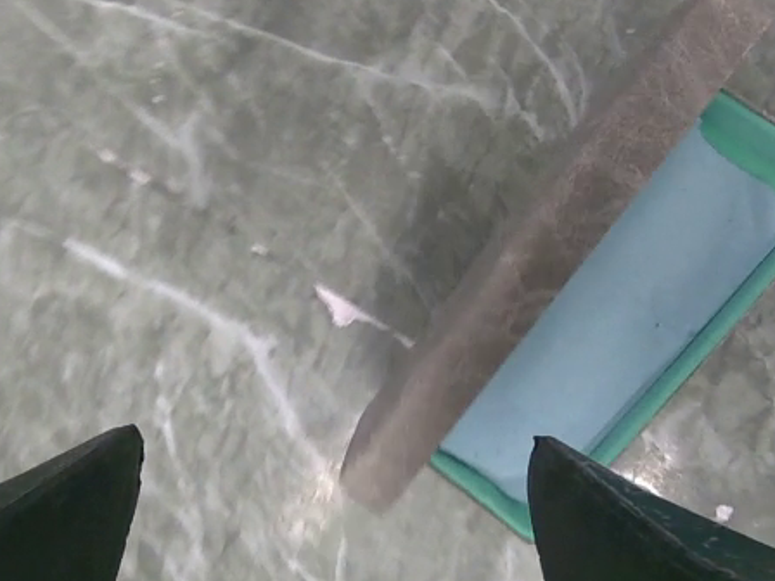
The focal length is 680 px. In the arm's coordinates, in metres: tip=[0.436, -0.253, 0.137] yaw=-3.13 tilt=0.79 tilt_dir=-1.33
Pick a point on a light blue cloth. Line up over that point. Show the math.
Light blue cloth: at (704, 222)
Spot straight below the gripper: (372, 416)
Error right in the image: about 0.099 m
Error up in the image: about 0.058 m
Image right, in the arm's axes = (cos(yaw), sin(yaw)) = (cos(-3.13), sin(-3.13)) = (-1.000, -0.012)
Image up, in the arm's axes = (-sin(yaw), cos(yaw)) = (0.012, -1.000)
Move = error right * image right + error up * image up = 0.099 * (-1.000, -0.012) + 0.058 * (0.012, -1.000) = (-0.098, -0.059) m
Target = tip + move = (0.436, -0.253) + (-0.098, -0.059) = (0.338, -0.312) m
Distance to move = sqrt((-0.098)^2 + (-0.059)^2) = 0.114 m
Already lined up (within 0.02 m)? 0.114 >= 0.02, so no
